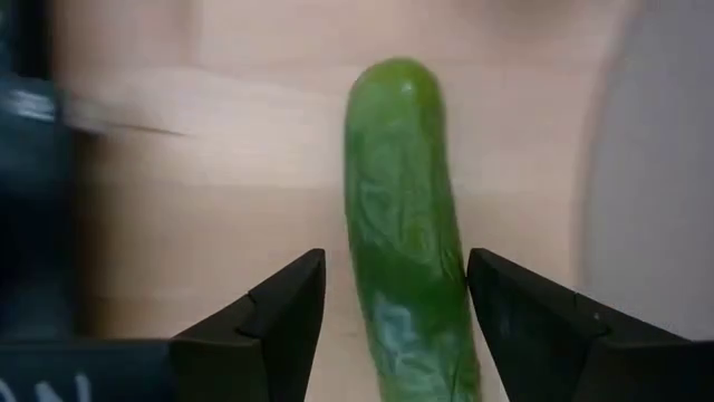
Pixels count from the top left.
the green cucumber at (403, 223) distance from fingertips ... 1.4 centimetres
